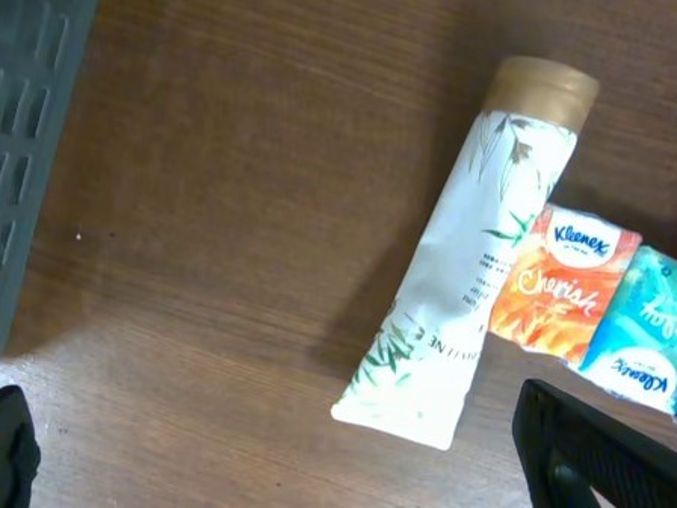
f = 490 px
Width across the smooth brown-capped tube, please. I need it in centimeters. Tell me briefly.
2.8 centimeters or so.
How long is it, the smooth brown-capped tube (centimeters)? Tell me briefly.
4.7 centimeters end to end.
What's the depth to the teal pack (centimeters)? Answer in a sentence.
The depth is 24.4 centimeters.
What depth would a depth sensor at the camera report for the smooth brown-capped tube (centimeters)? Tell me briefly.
Maybe 23.1 centimeters.
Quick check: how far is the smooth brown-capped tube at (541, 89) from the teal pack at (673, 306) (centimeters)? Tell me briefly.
Somewhere around 12.9 centimeters.
